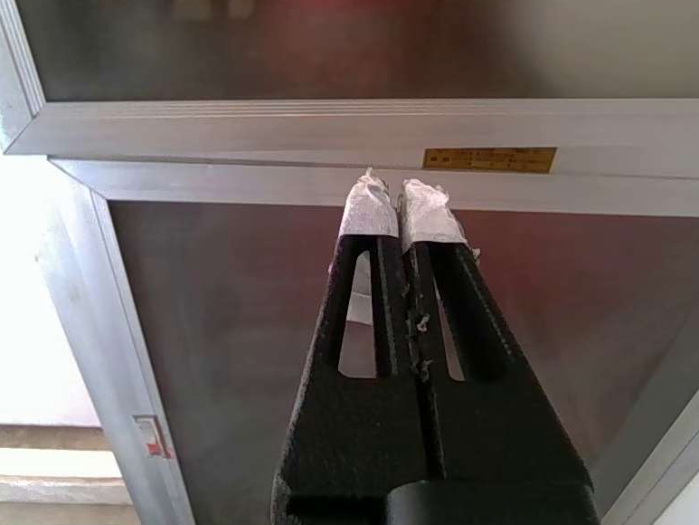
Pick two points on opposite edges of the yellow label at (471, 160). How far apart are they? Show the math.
True size ~ 8.8 cm
Endpoints: (422, 161), (553, 160)
Size in pixels = sqrt((553 - 422)**2 + (161 - 160)**2) = 131 px
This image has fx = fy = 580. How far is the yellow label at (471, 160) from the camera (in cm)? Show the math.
Distance from the camera = focal length * true size / size in pixels = 580 * 8.8 / 131 = 39.0 cm
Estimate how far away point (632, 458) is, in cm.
65.3
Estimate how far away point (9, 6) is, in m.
0.333
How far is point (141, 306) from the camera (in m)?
0.481
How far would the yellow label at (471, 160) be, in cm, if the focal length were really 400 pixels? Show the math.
Distance from the camera = focal length * true size / size in pixels = 400 * 8.8 / 131 = 26.9 cm
